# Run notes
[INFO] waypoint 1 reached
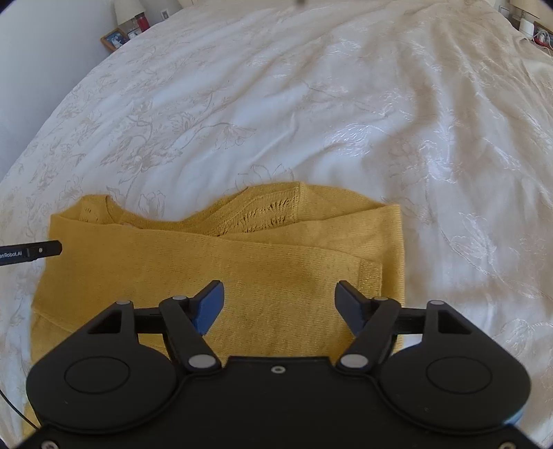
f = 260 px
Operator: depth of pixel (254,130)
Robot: Looks like 0.270 m.
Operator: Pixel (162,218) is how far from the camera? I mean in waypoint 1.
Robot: That's 0.242 m.
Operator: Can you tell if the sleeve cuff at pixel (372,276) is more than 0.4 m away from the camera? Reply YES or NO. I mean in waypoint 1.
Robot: NO
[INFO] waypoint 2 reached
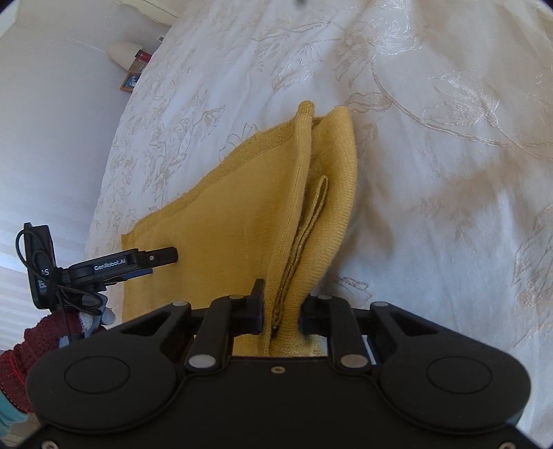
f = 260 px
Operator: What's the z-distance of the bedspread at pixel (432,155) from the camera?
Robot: Its depth is about 0.112 m.
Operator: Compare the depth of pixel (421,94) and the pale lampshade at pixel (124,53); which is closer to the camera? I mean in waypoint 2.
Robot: Going with pixel (421,94).
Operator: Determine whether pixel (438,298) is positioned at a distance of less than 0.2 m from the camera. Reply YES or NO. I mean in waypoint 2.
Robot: YES
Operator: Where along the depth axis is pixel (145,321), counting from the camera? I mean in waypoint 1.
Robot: Close to 0.085 m.
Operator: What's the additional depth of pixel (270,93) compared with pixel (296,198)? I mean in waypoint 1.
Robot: 0.086 m behind.
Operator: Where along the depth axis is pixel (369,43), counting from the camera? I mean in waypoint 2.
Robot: Its depth is about 0.151 m.
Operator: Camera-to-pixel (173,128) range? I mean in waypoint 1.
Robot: 0.313 m, roughly.
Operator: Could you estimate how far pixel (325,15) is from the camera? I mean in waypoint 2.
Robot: Pixel (325,15) sits about 0.199 m away.
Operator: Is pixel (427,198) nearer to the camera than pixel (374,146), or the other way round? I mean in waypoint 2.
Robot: Pretty sure it's pixel (427,198).
